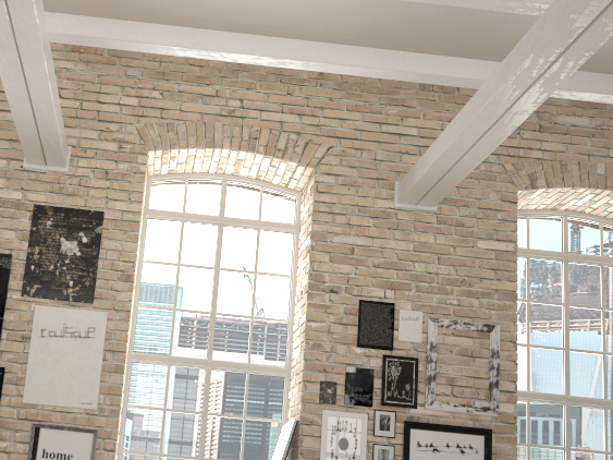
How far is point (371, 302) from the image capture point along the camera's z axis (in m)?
8.10

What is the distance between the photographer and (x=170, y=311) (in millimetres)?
8502

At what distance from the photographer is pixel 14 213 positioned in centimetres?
779

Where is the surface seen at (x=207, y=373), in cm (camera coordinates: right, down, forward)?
(-86, 125, 840)

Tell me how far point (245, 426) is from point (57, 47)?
366 centimetres

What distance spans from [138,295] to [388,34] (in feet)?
10.1

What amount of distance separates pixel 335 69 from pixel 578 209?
10.4 ft

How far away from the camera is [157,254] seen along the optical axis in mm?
8621

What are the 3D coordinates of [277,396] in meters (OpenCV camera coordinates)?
(-0.26, 1.45, 8.48)

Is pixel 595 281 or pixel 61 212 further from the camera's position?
pixel 595 281

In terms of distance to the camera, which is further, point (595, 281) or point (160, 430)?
point (595, 281)

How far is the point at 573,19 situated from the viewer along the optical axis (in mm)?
5292

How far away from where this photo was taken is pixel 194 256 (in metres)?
8.67

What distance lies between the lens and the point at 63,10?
8001 mm

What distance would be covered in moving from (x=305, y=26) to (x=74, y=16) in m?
2.03

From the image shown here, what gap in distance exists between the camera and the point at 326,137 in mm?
8445

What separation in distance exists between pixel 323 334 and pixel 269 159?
5.16 ft

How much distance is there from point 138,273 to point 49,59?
9.04ft

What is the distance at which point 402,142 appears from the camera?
8561 millimetres

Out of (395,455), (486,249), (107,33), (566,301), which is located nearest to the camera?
(107,33)

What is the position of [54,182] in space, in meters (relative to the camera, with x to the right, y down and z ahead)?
(-2.09, -0.40, 7.92)

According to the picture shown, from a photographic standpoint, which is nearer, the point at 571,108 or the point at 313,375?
the point at 313,375

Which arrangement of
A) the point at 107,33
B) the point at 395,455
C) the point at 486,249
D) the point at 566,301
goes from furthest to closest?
1. the point at 566,301
2. the point at 486,249
3. the point at 395,455
4. the point at 107,33
